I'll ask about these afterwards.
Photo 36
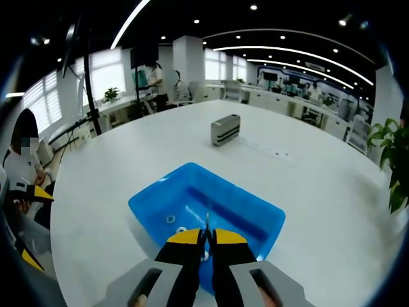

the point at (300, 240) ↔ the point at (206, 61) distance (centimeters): 595.7
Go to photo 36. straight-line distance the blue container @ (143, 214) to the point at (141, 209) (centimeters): 1.0
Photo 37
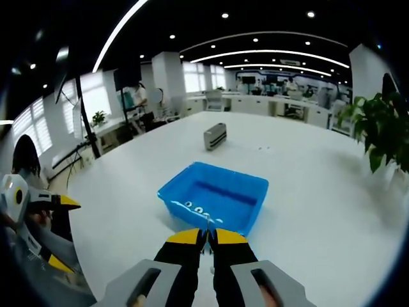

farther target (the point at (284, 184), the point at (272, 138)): point at (272, 138)
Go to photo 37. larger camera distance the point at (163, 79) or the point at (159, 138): point at (163, 79)
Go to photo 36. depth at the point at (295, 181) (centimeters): 25.1
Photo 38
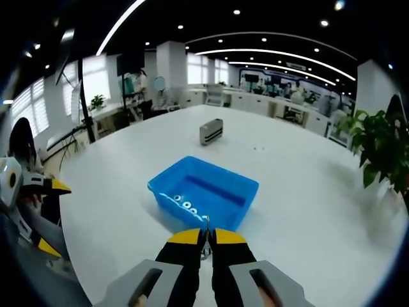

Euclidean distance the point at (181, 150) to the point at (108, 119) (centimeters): 260.6
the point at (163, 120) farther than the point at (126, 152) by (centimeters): 30.8
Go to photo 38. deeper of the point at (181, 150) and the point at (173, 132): point at (173, 132)
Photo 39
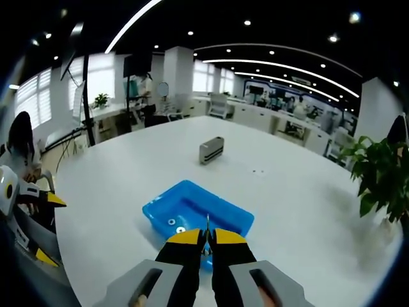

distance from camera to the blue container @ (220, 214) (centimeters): 25.8
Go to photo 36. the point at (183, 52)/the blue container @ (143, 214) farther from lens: point at (183, 52)
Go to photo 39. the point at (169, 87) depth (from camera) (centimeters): 358.1
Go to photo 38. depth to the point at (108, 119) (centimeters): 206.0
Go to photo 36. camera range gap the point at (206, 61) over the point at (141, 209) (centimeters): 415.1
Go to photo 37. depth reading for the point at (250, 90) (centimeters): 472.9
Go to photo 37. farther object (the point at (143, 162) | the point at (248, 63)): point at (248, 63)
